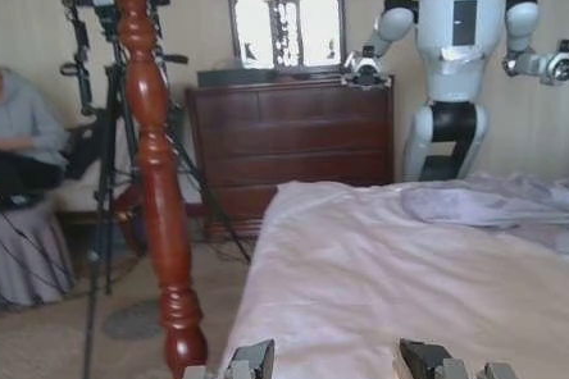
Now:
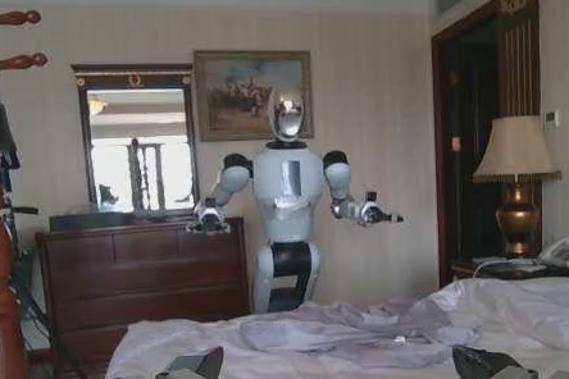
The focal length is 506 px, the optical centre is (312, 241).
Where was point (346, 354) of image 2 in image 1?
[534, 234]
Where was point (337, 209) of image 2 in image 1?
[512, 64]
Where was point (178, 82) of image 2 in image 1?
out of view
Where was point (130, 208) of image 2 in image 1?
[271, 66]
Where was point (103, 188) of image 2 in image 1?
[245, 45]
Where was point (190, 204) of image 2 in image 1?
[336, 60]
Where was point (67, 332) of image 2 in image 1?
[216, 188]
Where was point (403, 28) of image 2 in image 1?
out of view
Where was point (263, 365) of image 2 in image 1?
[431, 238]
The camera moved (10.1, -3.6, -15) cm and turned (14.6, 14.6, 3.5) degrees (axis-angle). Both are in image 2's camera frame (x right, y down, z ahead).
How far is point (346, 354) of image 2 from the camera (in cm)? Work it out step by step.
In image 1: (534, 234)
Lens distortion: small
With the camera's turn undone = (534, 234) rotated by (-14.6, -14.6, -3.5) degrees = (399, 352)
Shift in x = 399 - 346 = 53 px
Pixels from centre = 399 - 312 = 87 px
Depth = (focal length * move right - pixels from centre * move ahead) / shift = (506 * 10.1 - 87 * (-15)) / 53 = (5110.6 - (-1305)) / 53 = 6415.6 / 53 = 121.0 cm
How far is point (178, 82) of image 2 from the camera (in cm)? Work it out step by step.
In image 1: out of view, so can't triangulate
Depth by eye ≈ 336.1 cm
